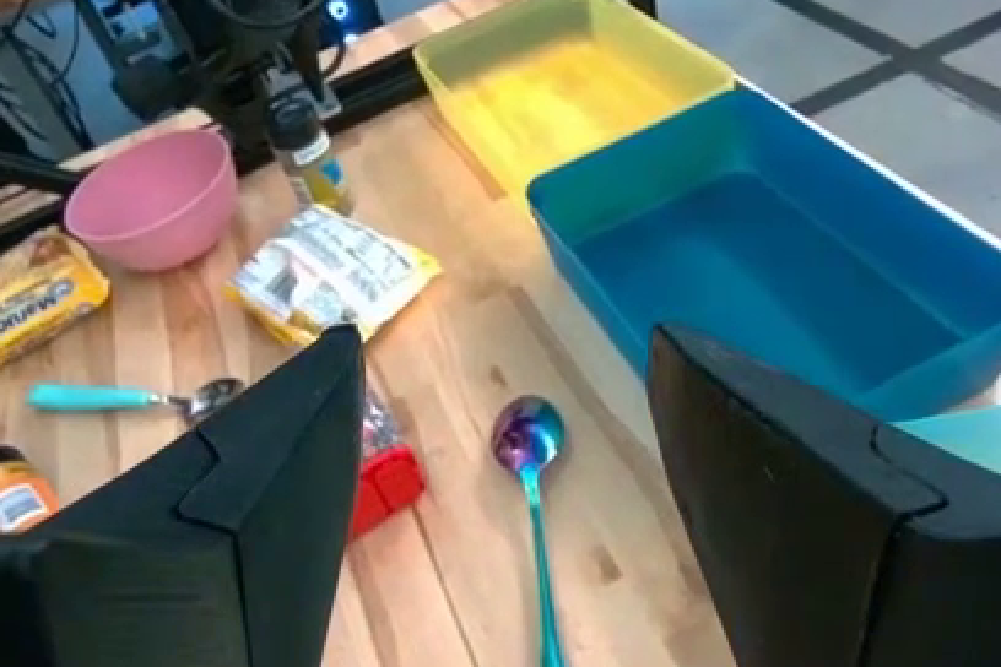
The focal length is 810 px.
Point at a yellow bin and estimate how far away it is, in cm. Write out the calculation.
Location: (558, 74)
Edges: (454, 127), (659, 22)
Apparent span = √((659 − 454)² + (127 − 22)²) = 230 px
True span ≈ 20.0 cm
Depth = focal length × true span / apparent span = 810 × 20.0 / 230 = 70.4 cm
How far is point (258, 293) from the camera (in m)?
0.58
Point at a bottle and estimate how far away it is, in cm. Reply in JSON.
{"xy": [6, 494], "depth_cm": 49.5}
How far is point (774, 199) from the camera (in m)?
0.58
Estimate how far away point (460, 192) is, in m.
0.68
